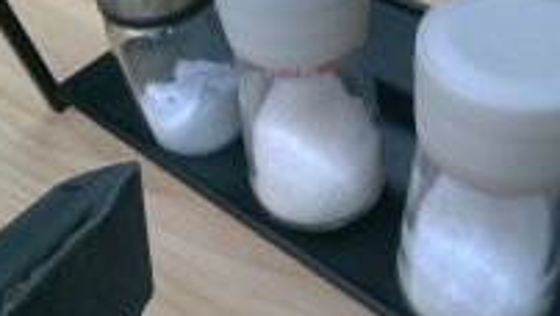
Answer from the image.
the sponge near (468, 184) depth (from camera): not in this picture
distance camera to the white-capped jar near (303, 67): 20.7 centimetres
